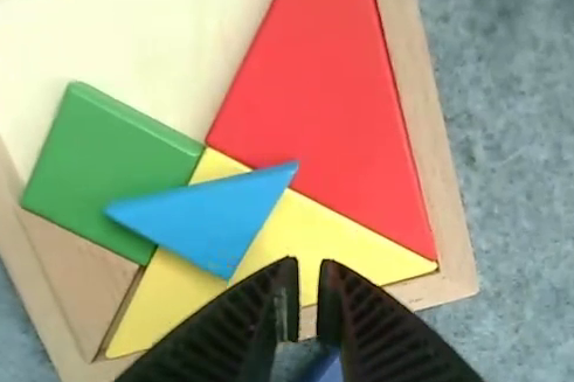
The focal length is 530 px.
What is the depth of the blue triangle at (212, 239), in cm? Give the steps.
Real size ≈ 2.5 cm
Edges: (200, 183), (222, 278)
Apparent size = √((222 − 200)² + (278 − 183)²) = 98 px
Depth = focal length × real size / apparent size = 530 × 2.5 / 98 = 13.5 cm
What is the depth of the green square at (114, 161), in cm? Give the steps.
Real size ≈ 3.6 cm
Edges: (78, 234), (138, 113)
Apparent size = √((138 − 78)² + (234 − 113)²) = 135 px
Depth = focal length × real size / apparent size = 530 × 3.6 / 135 = 14.1 cm
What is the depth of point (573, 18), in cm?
13.4
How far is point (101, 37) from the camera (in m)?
0.130
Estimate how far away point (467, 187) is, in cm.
14.5
